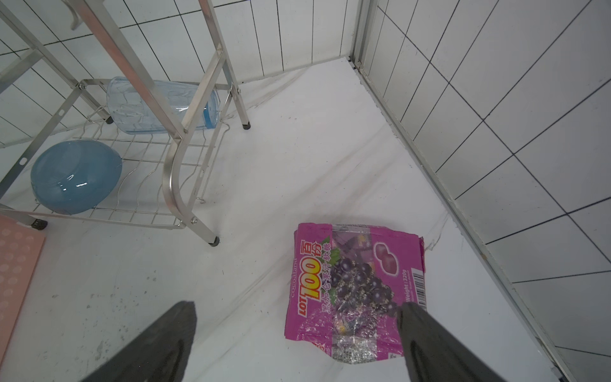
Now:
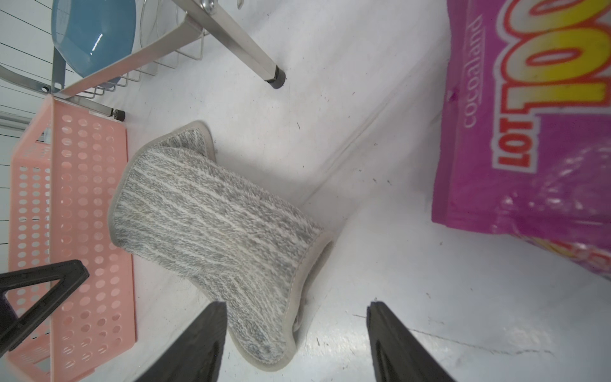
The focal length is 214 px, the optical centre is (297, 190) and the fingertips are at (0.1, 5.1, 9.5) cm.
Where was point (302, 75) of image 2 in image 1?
[229, 243]
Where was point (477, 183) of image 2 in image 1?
[294, 319]
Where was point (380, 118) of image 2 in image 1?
[266, 277]
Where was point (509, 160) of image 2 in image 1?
[301, 312]
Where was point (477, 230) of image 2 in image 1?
[293, 339]
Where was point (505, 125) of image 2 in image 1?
[300, 299]
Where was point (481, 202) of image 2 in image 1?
[294, 327]
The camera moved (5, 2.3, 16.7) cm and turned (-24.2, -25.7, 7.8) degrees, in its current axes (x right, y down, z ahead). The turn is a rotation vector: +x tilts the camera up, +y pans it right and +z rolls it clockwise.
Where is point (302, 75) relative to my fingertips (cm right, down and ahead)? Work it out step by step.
Match in image 1: (229, 243)
Lens distortion: small, but non-square pixels can throw off triangulation
Depth ≈ 18.6 cm
Right of the camera ≈ 0.4 cm
Down from the camera ≈ -9.4 cm
From the fingertips = (right, down, depth) - fingertips = (0.4, -9.4, 18.6) - (0.1, 5.1, 9.5) = (0.3, -14.5, 9.1) cm
Would the fingertips close on that exact spot? no
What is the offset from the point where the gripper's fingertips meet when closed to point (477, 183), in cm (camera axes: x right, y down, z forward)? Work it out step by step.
Match in image 1: (294, 319)
Lens distortion: small
Without the rotation = (294, 319) rotated by (24.2, 25.7, -7.8) degrees = (402, 215)
Shift in x = 402 - 477 = -75 px
Pixels from centre = 402 - 297 = 105 px
Depth = (focal length * move right - pixels from centre * move ahead) / shift = (214 * 5 - 105 * 16.7) / (-75) = (1070 - 1753.5) / (-75) = -683.5 / (-75) = 9.1 cm
Right of the camera = (x - centre x) * depth / focal length = (477 - 297) * 9.1 / 214 = 7.7 cm
Down from the camera = (y - centre y) * depth / focal length = (183 - 190) * 9.1 / 214 = -0.3 cm
From the fingertips = (right, down, depth) - fingertips = (7.7, -0.3, 9.1) - (0.1, 5.1, 9.5) = (7.6, -5.4, -0.4) cm
Would the fingertips close on that exact spot? no
